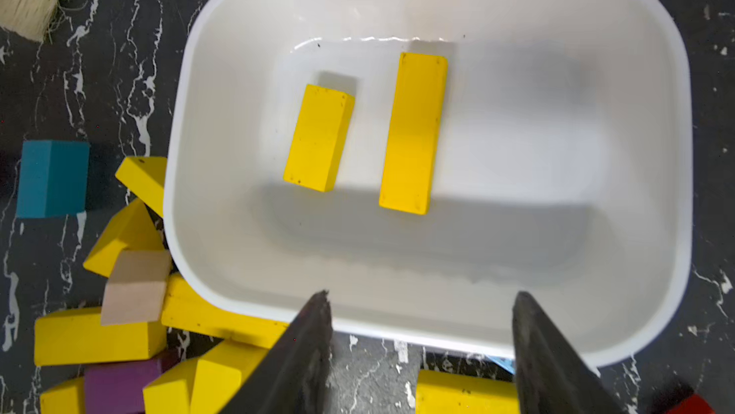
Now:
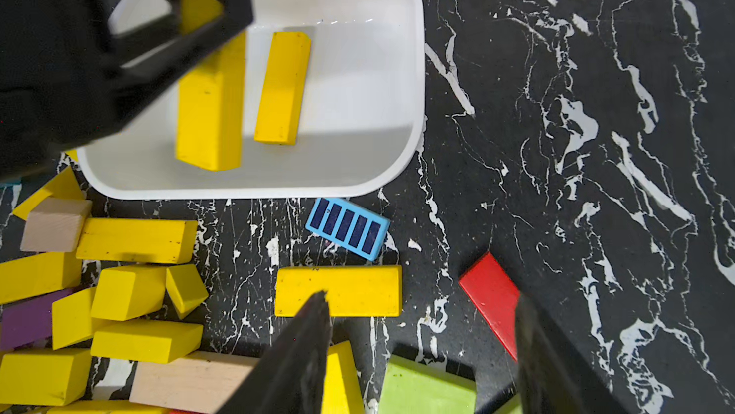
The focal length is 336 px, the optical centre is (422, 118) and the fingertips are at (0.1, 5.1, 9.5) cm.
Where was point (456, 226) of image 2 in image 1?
[651, 352]
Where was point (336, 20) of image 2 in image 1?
[485, 37]
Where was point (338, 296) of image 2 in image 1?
out of view
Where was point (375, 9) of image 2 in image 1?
[558, 35]
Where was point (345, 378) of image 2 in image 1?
out of view
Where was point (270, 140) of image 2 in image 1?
[400, 209]
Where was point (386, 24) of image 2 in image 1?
[568, 56]
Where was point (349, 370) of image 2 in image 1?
out of view
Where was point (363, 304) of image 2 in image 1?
out of view
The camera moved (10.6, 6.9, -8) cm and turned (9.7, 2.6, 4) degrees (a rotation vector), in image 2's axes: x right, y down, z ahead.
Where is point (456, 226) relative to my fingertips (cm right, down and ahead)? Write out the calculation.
Match in image 1: (651, 352)
Lens distortion: small
With the camera's turn undone = (651, 352) rotated by (-9.7, -2.6, -4) degrees = (679, 419)
Parallax in x = 679 - 456 = 223 px
Pixels from centre = 679 - 422 = 257 px
Depth = (focal length * move right - pixels from centre * move ahead) / parallax = (336 * 10.6 - 257 * (-8)) / 223 = (3561.6 - (-2056)) / 223 = 5617.6 / 223 = 25.2 cm
Right of the camera ~ 2.6 cm
Down from the camera ~ 7.6 cm
Offset = (right, down, depth) - fingertips = (2.6, 7.6, 25.2) - (0.1, 5.1, 9.5) = (2.5, 2.5, 15.7) cm
Between the fingers? no
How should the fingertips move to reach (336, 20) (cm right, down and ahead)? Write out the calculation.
Match in image 1: (485, 37)
Lens distortion: small
With the camera's turn undone = (485, 37) rotated by (-9.7, -2.6, -4) degrees = (464, 92)
Parallax in x = 464 - 336 = 128 px
Pixels from centre = 464 - 422 = 42 px
Depth = (focal length * move right - pixels from centre * move ahead) / parallax = (336 * 10.6 - 42 * (-8)) / 128 = (3561.6 - (-336)) / 128 = 3897.6 / 128 = 30.4 cm
Right of the camera ~ -7.8 cm
Down from the camera ~ -8.3 cm
Offset = (right, down, depth) - fingertips = (-7.8, -8.3, 30.4) - (0.1, 5.1, 9.5) = (-7.9, -13.4, 20.9) cm
Between the fingers? no
